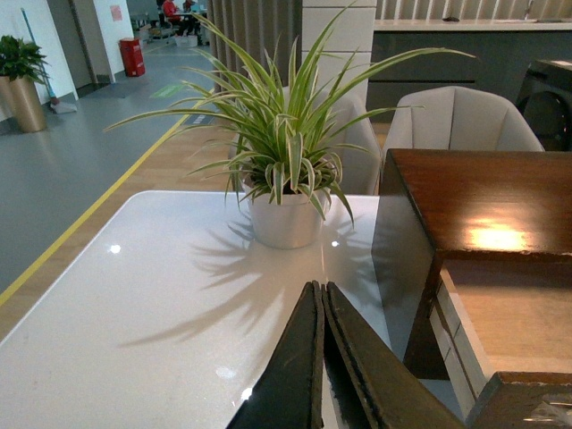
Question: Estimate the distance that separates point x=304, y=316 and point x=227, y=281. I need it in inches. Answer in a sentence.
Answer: Taking depth into account, point x=304, y=316 and point x=227, y=281 are 22 inches apart.

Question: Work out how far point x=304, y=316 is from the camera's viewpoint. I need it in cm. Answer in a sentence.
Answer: Point x=304, y=316 has a depth from the camera of 8 centimeters.

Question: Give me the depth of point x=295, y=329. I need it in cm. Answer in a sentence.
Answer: Measured from the camera, point x=295, y=329 is 8 centimeters away.

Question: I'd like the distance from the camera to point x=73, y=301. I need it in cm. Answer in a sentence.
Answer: The camera is separated from point x=73, y=301 by 58 centimeters.

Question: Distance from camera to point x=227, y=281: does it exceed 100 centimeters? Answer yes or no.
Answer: no

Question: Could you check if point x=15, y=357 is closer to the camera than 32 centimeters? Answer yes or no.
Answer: no

